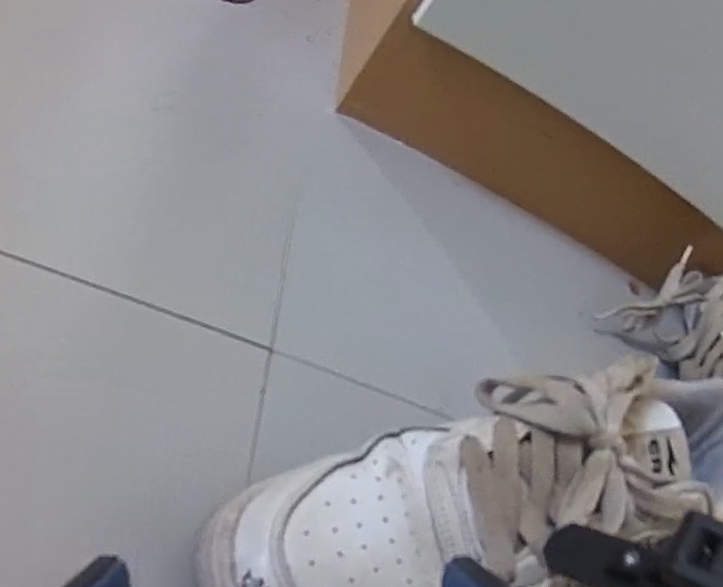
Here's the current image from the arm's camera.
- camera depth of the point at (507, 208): 537 mm
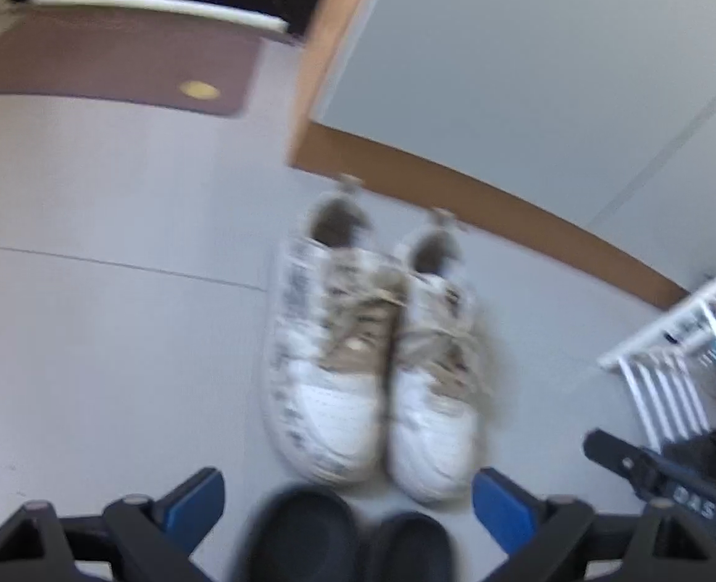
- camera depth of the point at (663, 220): 694 mm
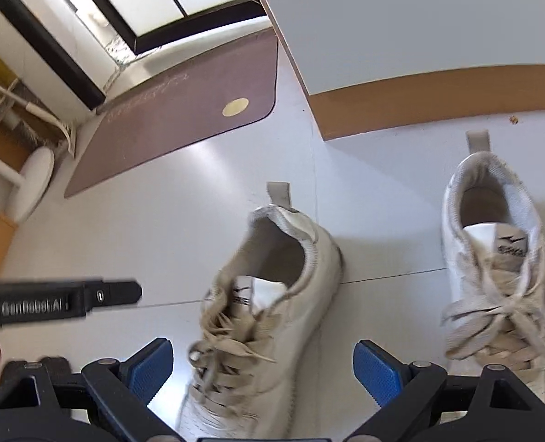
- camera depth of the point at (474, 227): 236 mm
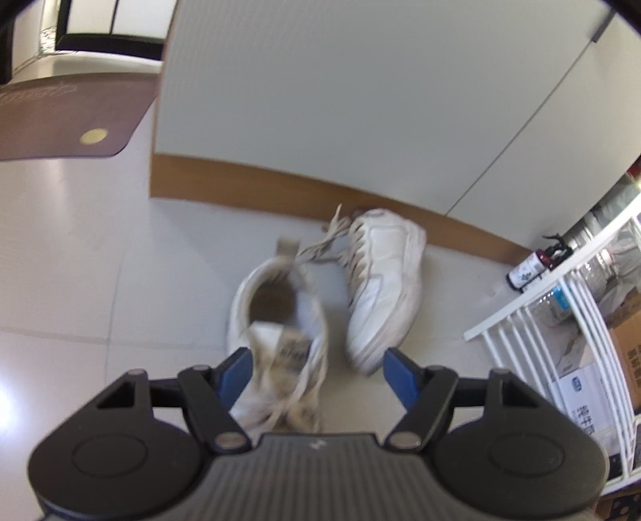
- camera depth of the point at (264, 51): 213 mm
